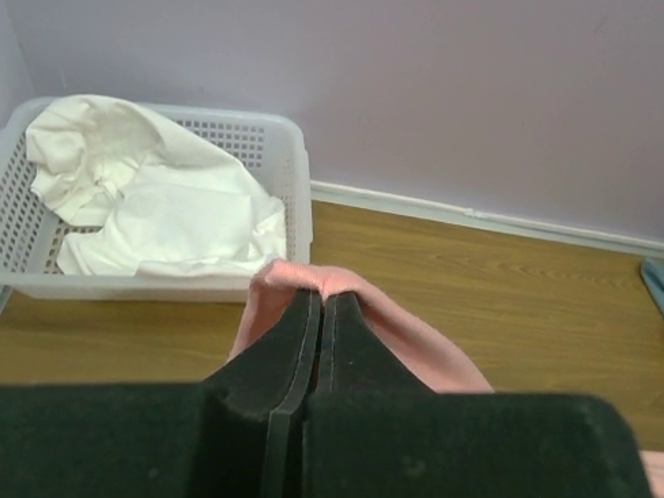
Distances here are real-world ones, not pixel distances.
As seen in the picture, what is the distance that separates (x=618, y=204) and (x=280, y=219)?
1.693 feet

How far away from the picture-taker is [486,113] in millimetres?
670

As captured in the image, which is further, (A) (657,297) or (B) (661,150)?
(A) (657,297)

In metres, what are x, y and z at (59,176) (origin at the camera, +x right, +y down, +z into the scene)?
(-0.332, -0.089, 0.653)

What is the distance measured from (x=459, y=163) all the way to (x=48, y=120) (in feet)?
1.736

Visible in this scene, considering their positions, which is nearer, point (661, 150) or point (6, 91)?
point (6, 91)

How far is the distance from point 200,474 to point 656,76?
0.727 metres

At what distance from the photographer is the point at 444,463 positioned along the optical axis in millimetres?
32

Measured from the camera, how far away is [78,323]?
0.611 metres

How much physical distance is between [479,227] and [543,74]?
0.831 ft

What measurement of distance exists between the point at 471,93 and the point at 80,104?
1.560 feet

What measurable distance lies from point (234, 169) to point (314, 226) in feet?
0.440

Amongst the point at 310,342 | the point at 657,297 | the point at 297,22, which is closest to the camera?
the point at 310,342

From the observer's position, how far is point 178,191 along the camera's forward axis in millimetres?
686

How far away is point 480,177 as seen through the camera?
762 mm

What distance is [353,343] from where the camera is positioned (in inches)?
3.85

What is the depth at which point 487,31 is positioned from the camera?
57.9 cm

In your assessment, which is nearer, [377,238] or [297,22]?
[297,22]

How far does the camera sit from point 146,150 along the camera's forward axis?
2.281ft

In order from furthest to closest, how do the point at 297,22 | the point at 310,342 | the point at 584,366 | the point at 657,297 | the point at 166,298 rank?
the point at 657,297
the point at 584,366
the point at 166,298
the point at 297,22
the point at 310,342

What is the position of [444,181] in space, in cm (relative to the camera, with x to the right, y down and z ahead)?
(16.5, -9.9, 77.5)

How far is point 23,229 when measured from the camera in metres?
0.618

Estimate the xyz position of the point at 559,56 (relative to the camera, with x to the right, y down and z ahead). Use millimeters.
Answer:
(264, -223, 595)
